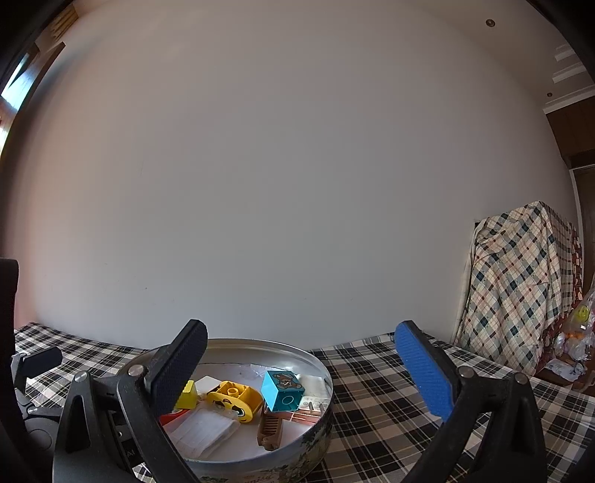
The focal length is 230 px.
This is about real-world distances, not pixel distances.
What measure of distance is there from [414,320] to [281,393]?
45.5cm

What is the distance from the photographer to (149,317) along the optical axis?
1.305ft

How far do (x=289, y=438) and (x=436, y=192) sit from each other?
633 mm

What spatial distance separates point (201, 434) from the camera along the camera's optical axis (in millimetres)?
165

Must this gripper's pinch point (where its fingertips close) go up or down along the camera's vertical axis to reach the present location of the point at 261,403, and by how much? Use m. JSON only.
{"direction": "down", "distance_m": 0.138}

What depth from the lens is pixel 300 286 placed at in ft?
1.509

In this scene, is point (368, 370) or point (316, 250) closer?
point (368, 370)

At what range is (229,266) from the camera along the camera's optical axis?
43.3cm

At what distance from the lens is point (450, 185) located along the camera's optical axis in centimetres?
54.0

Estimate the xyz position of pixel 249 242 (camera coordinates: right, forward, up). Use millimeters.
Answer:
(-97, 440, 26)

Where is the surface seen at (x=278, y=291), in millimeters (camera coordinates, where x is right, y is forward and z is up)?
(-41, 451, -71)

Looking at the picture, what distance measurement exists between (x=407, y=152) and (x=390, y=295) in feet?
1.204

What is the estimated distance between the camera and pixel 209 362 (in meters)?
0.331

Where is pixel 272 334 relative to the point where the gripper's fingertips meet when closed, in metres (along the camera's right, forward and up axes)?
(-0.056, 0.319, -0.125)

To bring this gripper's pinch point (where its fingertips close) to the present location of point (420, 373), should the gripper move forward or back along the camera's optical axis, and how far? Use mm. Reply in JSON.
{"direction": "back", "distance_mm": 57}

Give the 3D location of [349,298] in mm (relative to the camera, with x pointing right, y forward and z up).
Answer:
(109, 481, -93)

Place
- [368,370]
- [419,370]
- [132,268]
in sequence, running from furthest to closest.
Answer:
1. [132,268]
2. [368,370]
3. [419,370]

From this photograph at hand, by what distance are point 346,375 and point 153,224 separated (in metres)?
0.468

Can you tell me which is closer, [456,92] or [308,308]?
[308,308]

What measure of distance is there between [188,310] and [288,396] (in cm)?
30.6

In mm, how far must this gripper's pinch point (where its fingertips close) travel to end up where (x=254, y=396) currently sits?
170

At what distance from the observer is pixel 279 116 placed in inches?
17.22

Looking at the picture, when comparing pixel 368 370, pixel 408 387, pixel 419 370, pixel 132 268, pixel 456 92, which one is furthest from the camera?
pixel 456 92

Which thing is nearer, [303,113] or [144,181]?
[144,181]

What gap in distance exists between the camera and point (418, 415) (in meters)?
0.207

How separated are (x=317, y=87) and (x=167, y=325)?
2.111ft

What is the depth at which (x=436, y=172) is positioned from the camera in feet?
1.730
